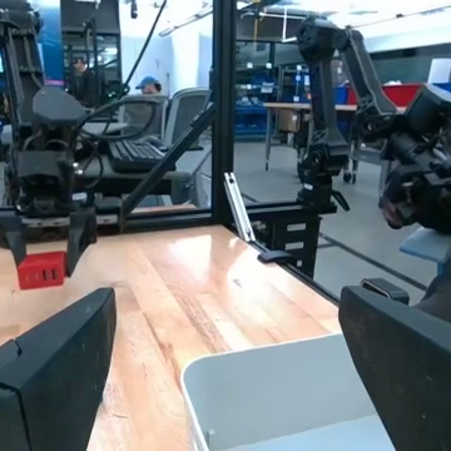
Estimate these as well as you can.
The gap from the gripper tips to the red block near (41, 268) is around 361 millimetres.
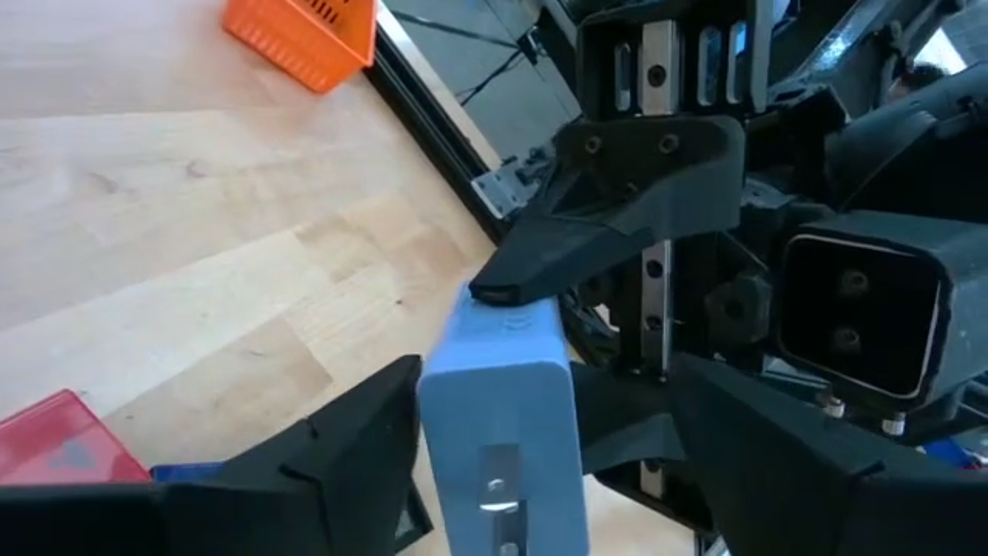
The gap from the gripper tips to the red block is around 165 millimetres.
